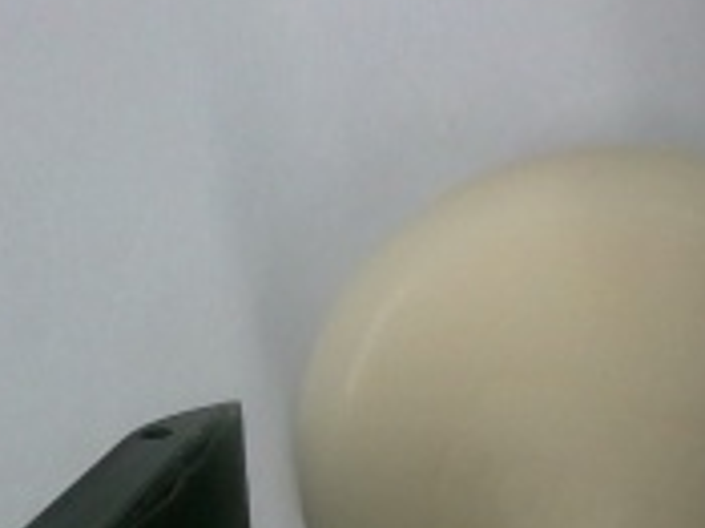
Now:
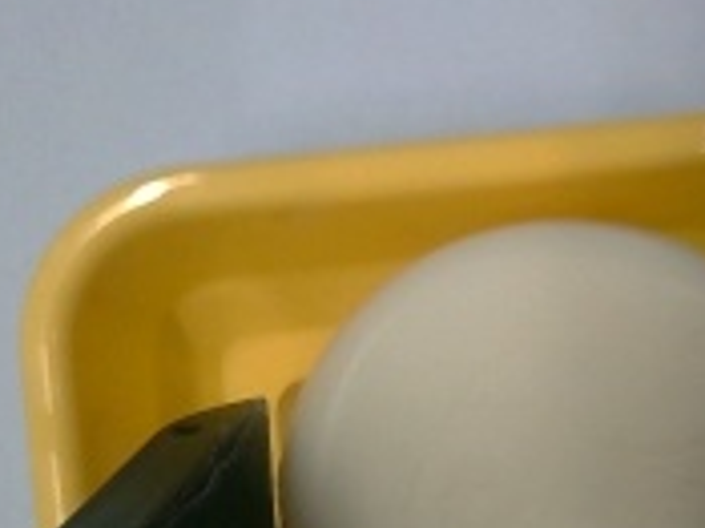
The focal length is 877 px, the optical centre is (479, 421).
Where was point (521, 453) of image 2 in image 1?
moved
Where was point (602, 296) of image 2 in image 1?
moved
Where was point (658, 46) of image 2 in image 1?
out of view
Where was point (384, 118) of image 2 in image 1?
out of view
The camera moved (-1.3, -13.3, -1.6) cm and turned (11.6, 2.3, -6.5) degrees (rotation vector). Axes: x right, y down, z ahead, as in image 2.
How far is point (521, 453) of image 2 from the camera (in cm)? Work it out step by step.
Same point in image 1: it moved, so can't triangulate
Depth ~ 9.1 cm
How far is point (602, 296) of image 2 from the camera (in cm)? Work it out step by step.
Same point in image 1: it moved, so can't triangulate
Depth ~ 9.2 cm
